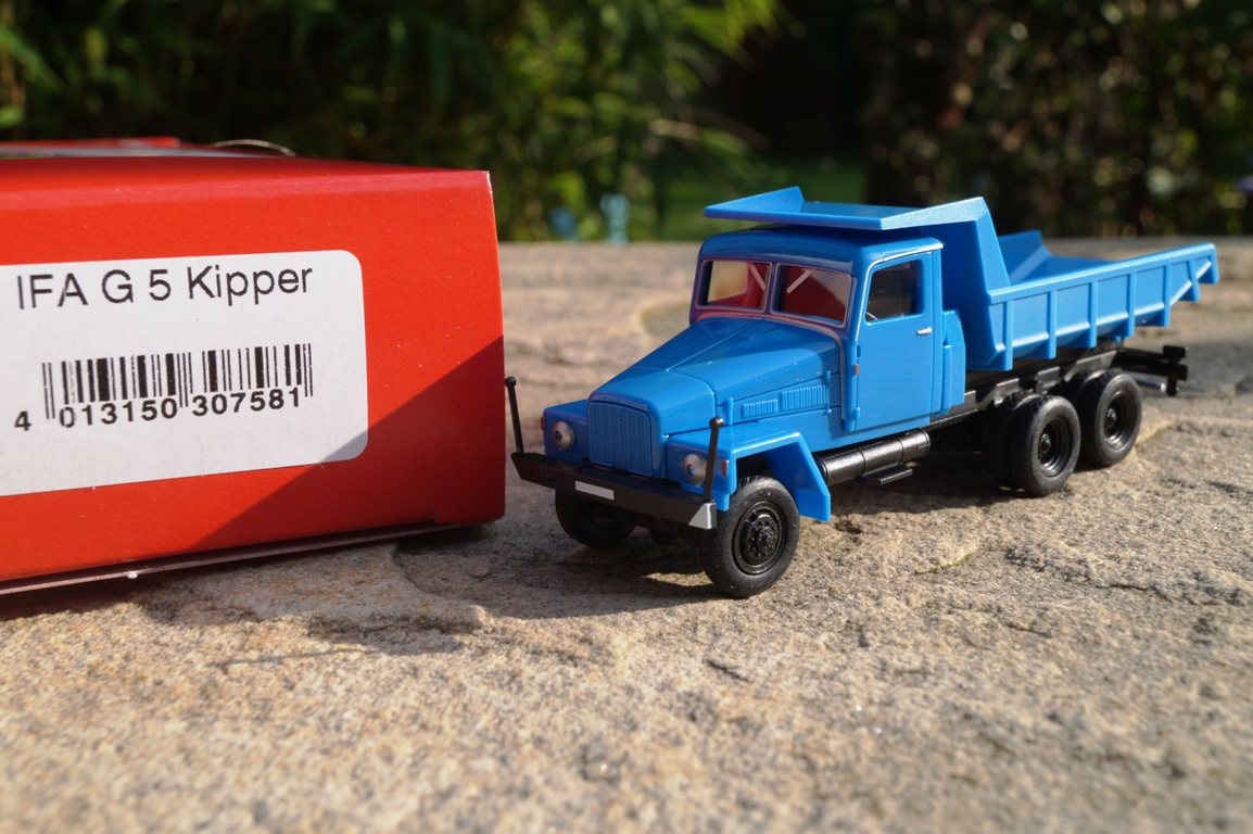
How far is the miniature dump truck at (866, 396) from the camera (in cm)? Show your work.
Edges: (529, 478), (1215, 245)
Physical size ≈ 8.0 cm
Apparent size = √((1215 - 529)² + (478 - 245)²) = 724 px
Focal length ≈ 1570 px
Distance from the camera = focal length · physical size / apparent size = 1570 · 8.0 / 724 = 17.3 cm
